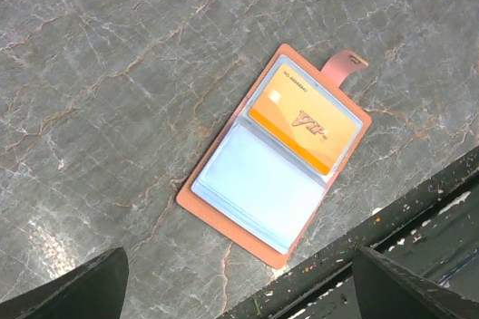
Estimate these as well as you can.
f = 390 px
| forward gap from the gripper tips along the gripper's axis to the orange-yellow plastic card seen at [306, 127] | 7.0 inches |
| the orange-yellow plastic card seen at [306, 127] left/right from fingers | Right: 2.1 inches |
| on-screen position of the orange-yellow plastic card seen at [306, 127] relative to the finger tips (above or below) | Above |
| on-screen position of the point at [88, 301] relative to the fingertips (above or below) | Below |
